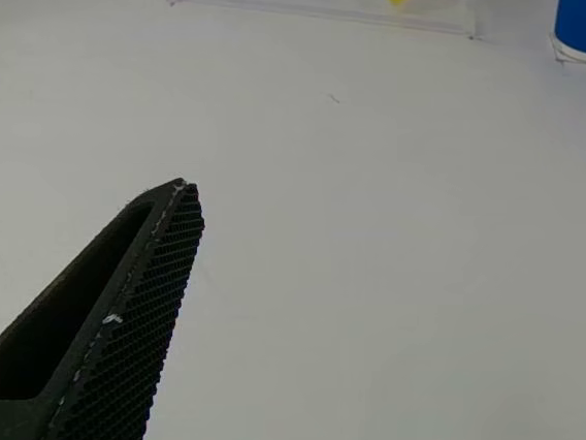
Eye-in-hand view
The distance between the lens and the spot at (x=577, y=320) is 28.1 cm.
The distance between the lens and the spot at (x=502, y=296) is 29.3 cm.
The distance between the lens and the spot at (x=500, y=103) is 42.8 cm.
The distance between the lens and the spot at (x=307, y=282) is 30.0 cm.
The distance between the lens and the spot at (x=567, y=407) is 24.7 cm.
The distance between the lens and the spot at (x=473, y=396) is 25.2 cm.
